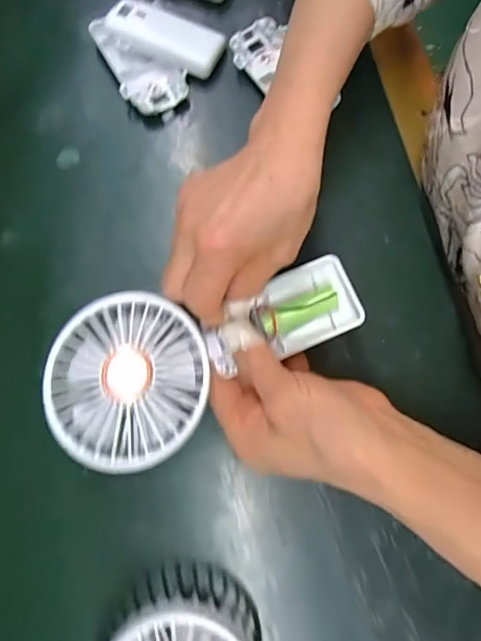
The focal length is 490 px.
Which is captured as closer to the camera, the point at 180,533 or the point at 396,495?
the point at 396,495

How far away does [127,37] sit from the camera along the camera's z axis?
328mm

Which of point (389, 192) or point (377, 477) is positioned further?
point (389, 192)

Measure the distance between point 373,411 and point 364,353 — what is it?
0.07m

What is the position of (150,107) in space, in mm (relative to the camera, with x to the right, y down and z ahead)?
(-69, -163, 333)

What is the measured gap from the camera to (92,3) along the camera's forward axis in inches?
14.35

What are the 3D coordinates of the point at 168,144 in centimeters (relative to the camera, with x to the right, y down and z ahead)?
(-5.6, -14.0, 34.9)

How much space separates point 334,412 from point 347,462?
2.3cm

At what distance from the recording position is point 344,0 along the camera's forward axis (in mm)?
241

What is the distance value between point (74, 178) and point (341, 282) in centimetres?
20.6

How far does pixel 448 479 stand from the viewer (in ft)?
0.87

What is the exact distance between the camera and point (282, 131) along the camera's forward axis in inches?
9.60

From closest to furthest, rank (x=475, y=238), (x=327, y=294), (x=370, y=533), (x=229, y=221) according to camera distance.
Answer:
1. (x=229, y=221)
2. (x=475, y=238)
3. (x=327, y=294)
4. (x=370, y=533)

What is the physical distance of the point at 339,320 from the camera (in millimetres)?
303

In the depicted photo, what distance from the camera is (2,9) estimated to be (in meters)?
0.34

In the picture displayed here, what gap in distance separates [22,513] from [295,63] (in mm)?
313

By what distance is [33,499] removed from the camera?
1.097 feet

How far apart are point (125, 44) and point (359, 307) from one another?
0.853ft

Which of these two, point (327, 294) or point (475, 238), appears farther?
point (327, 294)

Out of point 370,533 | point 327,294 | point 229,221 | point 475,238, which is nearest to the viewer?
point 229,221

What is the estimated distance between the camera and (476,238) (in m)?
0.27

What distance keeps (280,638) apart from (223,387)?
137 mm

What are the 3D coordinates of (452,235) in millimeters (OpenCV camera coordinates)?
(131, -59, 300)
